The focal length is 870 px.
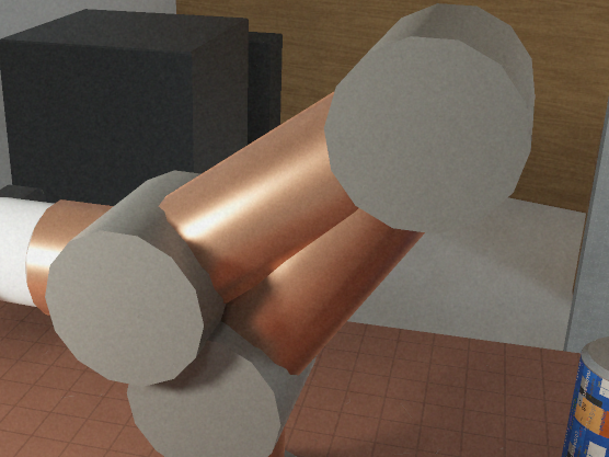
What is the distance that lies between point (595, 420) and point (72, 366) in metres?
0.452

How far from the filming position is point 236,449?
0.513 meters

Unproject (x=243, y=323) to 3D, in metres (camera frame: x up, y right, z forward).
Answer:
(-0.055, -0.035, 0.499)

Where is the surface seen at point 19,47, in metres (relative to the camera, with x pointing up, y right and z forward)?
(0.402, -0.634, 1.904)

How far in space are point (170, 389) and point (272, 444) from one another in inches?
2.67

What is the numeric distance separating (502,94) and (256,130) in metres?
2.194

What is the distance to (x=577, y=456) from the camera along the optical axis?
0.624m

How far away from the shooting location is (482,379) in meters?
0.801

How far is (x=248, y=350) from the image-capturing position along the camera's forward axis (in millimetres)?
495

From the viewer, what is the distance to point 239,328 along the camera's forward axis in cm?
50.1

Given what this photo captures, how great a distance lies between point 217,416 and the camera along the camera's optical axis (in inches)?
19.98

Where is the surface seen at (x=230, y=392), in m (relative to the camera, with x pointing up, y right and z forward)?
(-0.095, -0.043, 0.498)

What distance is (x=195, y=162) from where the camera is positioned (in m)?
1.936

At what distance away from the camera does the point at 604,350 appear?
24.30 inches

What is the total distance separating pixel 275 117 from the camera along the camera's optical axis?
103.25 inches
